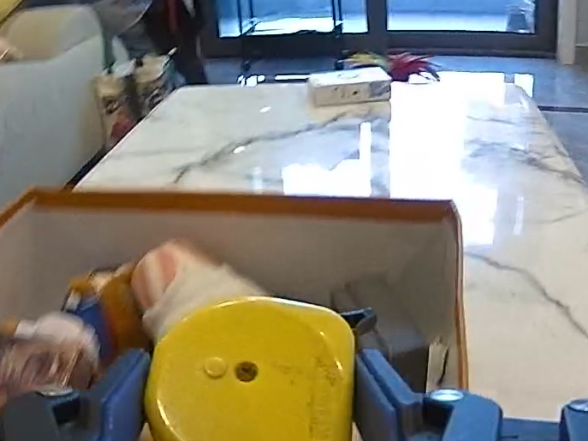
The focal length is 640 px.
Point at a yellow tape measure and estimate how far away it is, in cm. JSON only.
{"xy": [256, 398], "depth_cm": 11.0}
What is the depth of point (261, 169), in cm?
74.8
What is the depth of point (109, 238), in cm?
44.4
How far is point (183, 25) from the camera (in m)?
2.049
